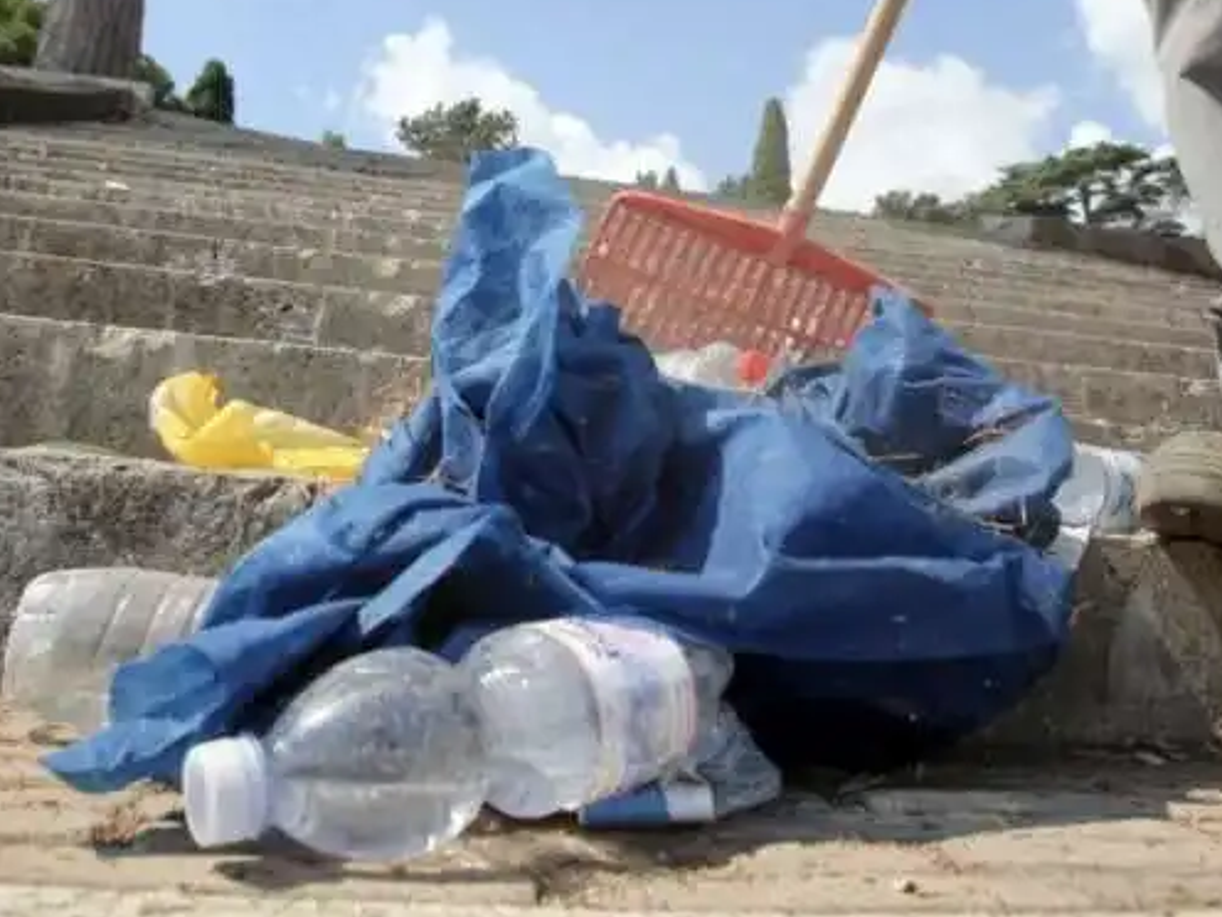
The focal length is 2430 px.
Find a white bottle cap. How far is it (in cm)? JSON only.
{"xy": [225, 792], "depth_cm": 71.7}
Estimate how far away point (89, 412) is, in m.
1.137
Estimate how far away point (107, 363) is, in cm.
114.6
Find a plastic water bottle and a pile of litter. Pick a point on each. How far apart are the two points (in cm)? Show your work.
Plastic water bottle: at (459, 738), depth ≈ 77.8 cm
Pile of litter: at (590, 565), depth ≈ 83.8 cm
Difference in the image plane ≈ 6.1 cm
Depth difference = 83.8 − 77.8 = 6.0 cm
Distance = √(difference in the image plane² + depth difference²) = √(6.1² + 6.0²) = 8.6 cm
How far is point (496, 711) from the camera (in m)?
0.786
